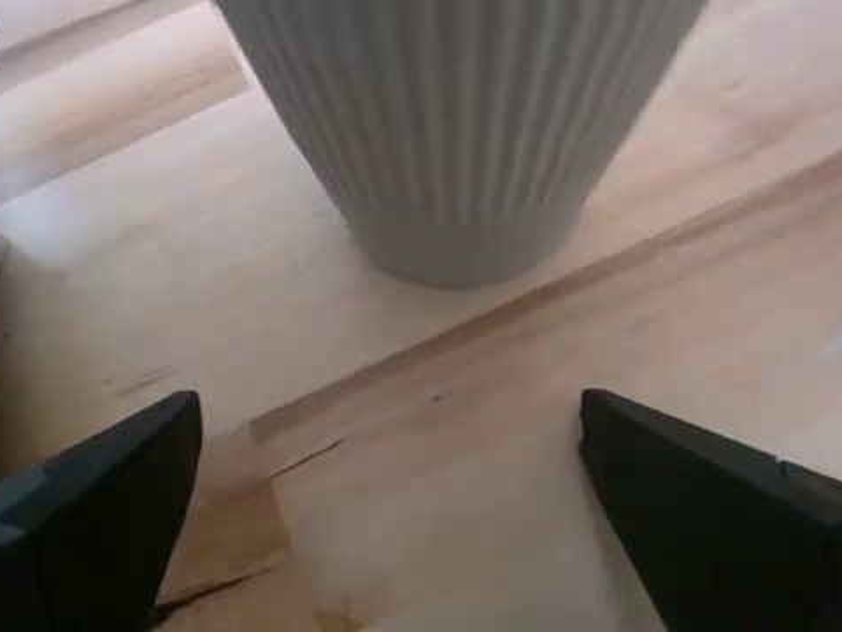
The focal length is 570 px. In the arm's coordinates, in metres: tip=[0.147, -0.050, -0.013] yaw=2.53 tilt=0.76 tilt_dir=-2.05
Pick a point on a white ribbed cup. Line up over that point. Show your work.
White ribbed cup: at (462, 122)
Spot straight below the gripper: (399, 432)
Error right in the image ≈ 0.011 m
Error up in the image ≈ 0.024 m
Image right, in the arm's axes = (cos(yaw), sin(yaw)) = (cos(2.53), sin(2.53)) = (-0.819, 0.574)
Image up, in the arm's axes = (-sin(yaw), cos(yaw)) = (-0.574, -0.819)
Move = error right · image right + error up · image up = 0.011 · (-0.819, 0.574) + 0.024 · (-0.574, -0.819) = (-0.023, -0.013) m
Target = tip + move = (0.147, -0.050) + (-0.023, -0.013) = (0.124, -0.063) m
Length of the move = √((-0.023)² + (-0.013)²) = 0.026 m
Already lined up (within 0.02 m)? 0.026 ≥ 0.02, so no
